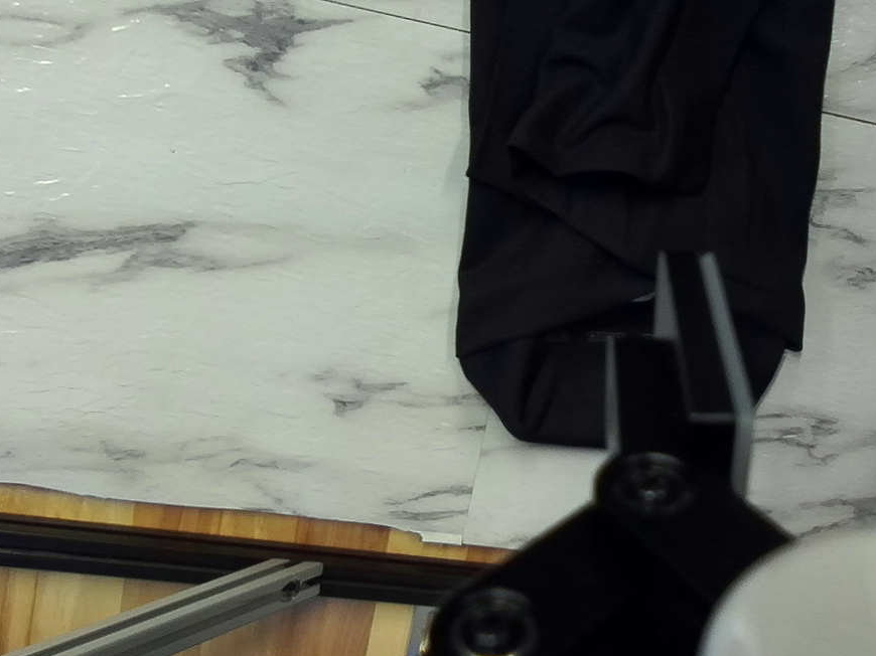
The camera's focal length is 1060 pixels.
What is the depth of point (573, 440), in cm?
58.9
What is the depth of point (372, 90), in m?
0.531
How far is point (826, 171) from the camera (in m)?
0.586
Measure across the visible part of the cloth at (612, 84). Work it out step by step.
Real span: about 18.6 cm
Opposite edges: (471, 83), (821, 87)
Apparent span = sqrt((821 - 471)^2 + (87 - 83)^2) = 350 px
